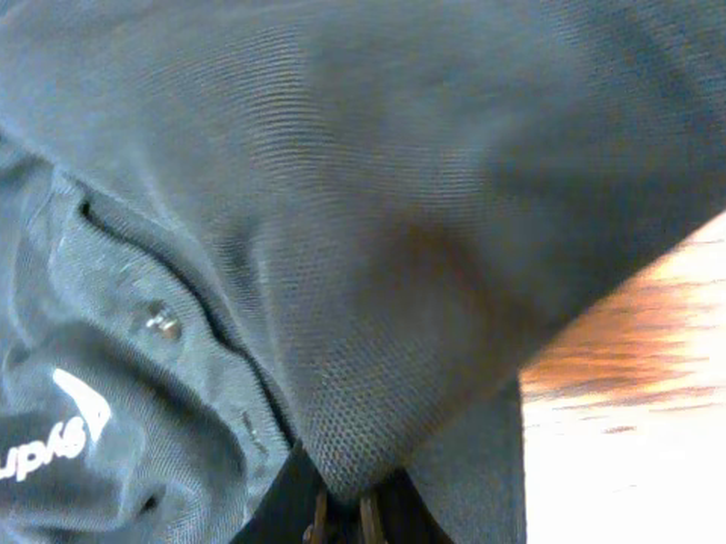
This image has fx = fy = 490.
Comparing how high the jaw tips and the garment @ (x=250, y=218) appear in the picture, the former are lower.
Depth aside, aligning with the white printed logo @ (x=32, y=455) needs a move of 10cm left and 4cm down.
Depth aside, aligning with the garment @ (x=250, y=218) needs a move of 2cm left and 4cm up.
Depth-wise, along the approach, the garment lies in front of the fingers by 3cm.
